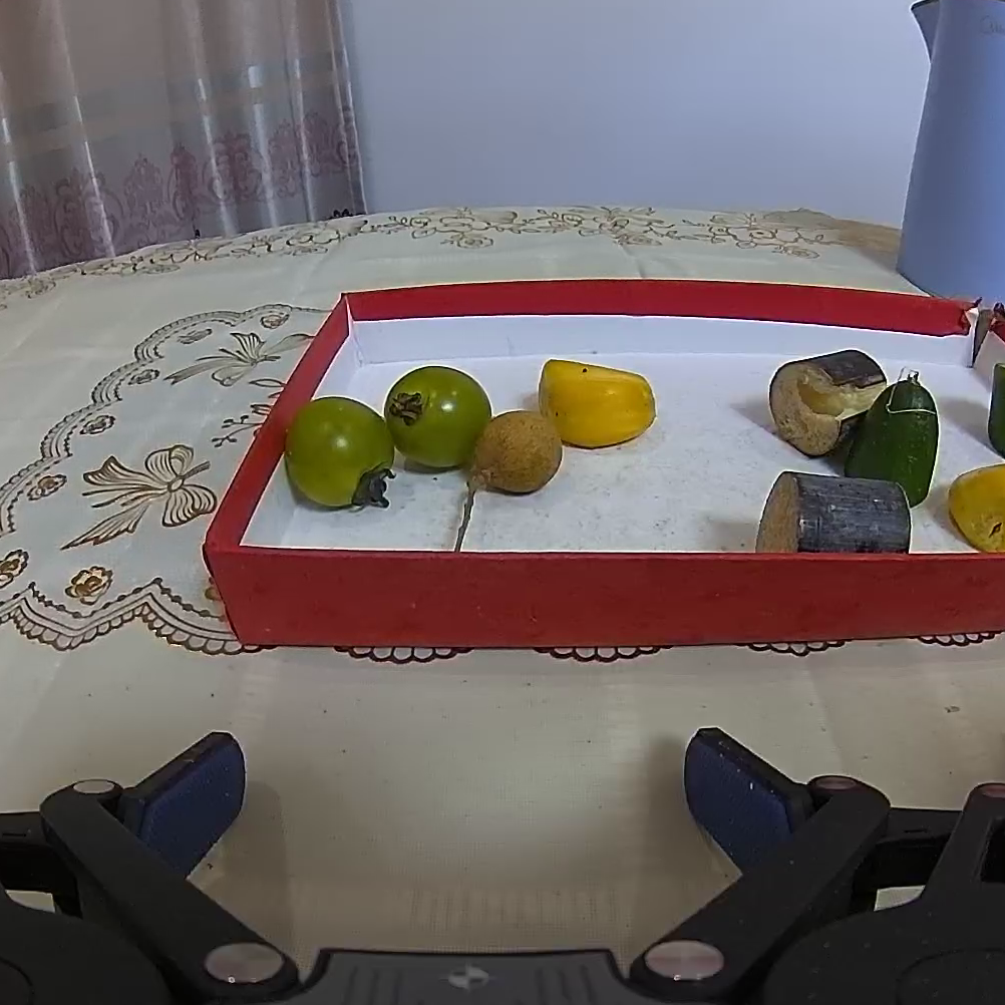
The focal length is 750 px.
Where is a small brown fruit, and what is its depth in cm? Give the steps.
Location: (520, 444)
Edges: (473, 451), (561, 451)
Size in the image = 561 − 473 = 88 px
Physical size ≈ 2.7 cm
Distance = focal length × physical size / size in the image = 750 × 2.7 / 88 = 23.0 cm
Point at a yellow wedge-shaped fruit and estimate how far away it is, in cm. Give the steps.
Location: (592, 403)
Edges: (538, 399), (654, 414)
Size in the image = √((654 − 538)² + (414 − 399)²) = 117 px
Physical size ≈ 4.1 cm
Distance = focal length × physical size / size in the image = 750 × 4.1 / 117 = 26.3 cm
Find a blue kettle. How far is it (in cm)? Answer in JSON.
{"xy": [1004, 218], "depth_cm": 35.5}
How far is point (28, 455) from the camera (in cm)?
30.1
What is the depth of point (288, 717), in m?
0.177
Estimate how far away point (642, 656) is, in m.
0.186
